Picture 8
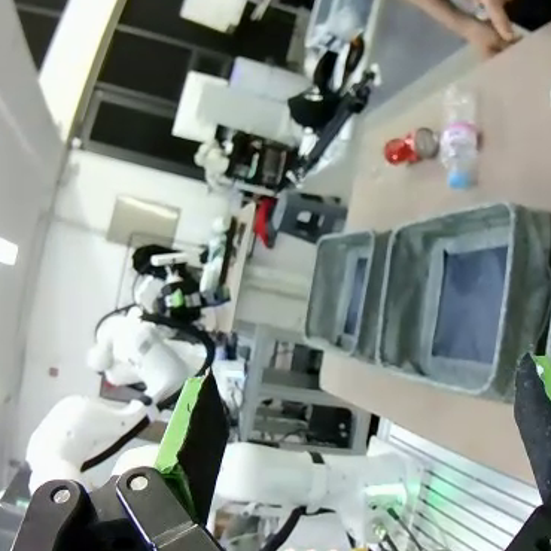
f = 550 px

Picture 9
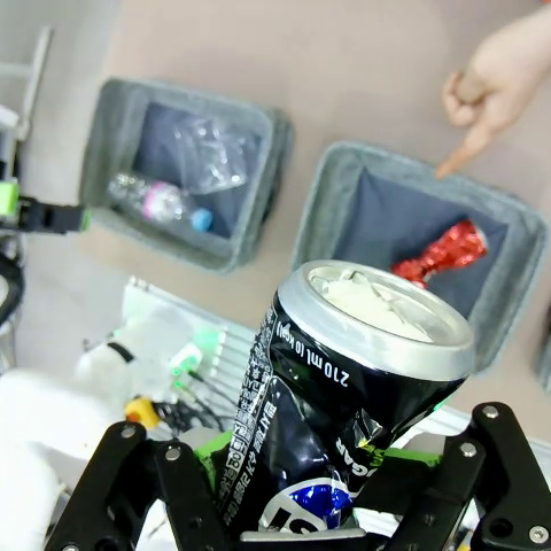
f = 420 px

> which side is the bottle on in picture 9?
left
